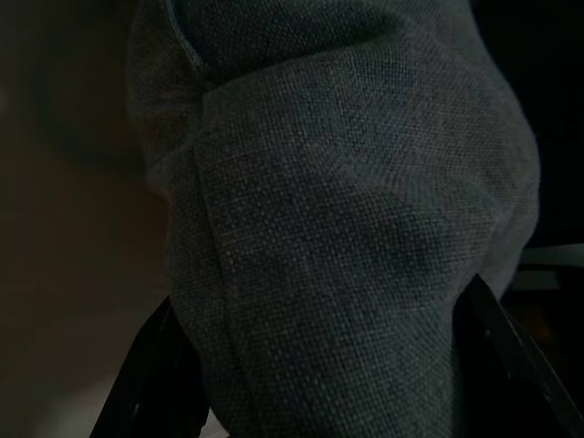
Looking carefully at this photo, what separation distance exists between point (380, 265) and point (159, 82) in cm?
6.0

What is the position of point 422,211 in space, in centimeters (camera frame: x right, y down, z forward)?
(2.1, -0.1, 6.1)

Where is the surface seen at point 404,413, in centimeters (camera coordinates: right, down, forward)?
(1.8, 3.1, 5.8)

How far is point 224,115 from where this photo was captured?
0.07 meters

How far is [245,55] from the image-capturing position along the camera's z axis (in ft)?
0.23

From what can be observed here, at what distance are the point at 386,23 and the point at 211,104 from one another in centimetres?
3.7

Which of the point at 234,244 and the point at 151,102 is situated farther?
the point at 151,102

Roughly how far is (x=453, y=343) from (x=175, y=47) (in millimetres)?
79

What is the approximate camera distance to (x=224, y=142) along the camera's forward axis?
0.209ft

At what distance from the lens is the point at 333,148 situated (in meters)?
0.06

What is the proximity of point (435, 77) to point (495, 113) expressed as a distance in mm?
20

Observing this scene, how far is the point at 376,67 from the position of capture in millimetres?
68

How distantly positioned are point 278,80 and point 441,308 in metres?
0.05

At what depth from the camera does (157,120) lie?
8.1cm

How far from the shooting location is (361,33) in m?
0.07

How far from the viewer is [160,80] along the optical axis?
8.0 centimetres

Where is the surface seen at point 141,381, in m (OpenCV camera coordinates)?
(-0.026, 0.028, 0.063)

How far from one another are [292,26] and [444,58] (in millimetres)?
32

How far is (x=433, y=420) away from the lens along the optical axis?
0.204 feet
